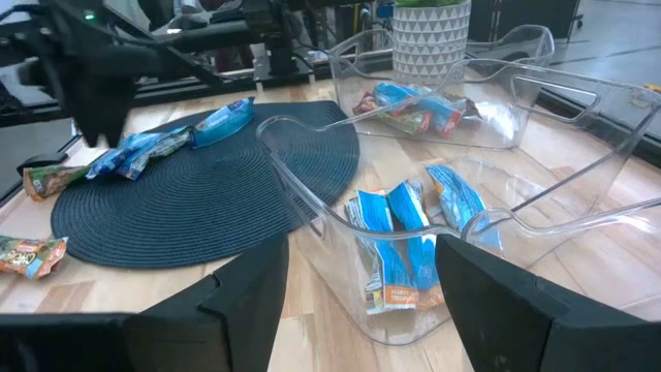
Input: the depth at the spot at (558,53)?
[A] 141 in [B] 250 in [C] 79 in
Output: [A] 141 in
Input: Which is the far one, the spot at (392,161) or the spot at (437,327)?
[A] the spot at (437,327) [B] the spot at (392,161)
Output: [B] the spot at (392,161)
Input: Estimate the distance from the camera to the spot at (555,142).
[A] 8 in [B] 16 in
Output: [B] 16 in
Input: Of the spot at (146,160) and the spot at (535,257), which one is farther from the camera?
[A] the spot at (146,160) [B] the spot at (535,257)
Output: [A] the spot at (146,160)
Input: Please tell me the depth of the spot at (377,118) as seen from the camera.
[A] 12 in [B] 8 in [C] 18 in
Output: [C] 18 in
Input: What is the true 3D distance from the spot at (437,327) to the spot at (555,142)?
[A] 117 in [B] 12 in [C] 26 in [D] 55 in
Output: [B] 12 in
